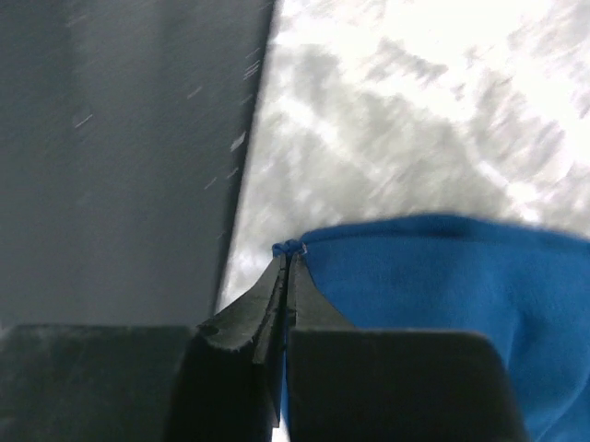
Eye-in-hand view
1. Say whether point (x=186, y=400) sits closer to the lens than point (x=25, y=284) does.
Yep.
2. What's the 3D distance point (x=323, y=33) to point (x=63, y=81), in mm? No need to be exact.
99 mm.
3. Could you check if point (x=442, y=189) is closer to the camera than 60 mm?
Nope.
